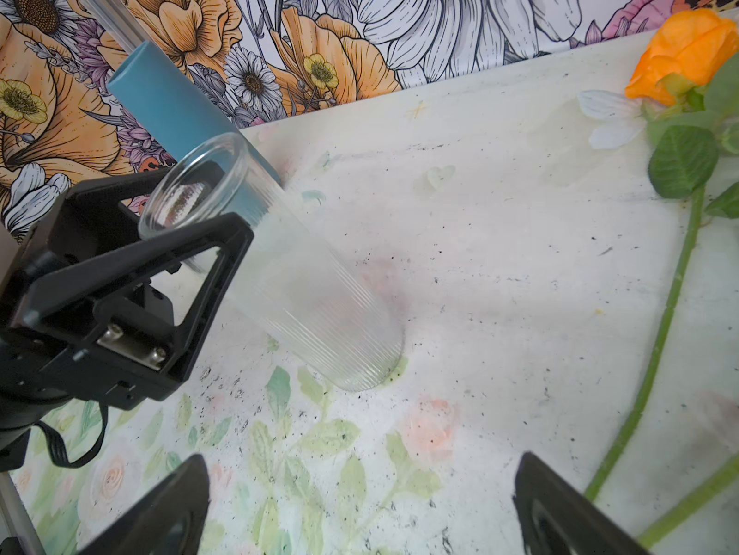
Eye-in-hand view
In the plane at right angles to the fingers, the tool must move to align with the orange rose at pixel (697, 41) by 257 mm right and 141 mm up.
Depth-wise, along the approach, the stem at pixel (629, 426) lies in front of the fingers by 75 mm.
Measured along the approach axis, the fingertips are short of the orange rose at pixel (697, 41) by 234 mm.
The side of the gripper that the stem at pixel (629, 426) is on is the right.
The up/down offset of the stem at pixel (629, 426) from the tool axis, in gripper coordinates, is 68 mm down.
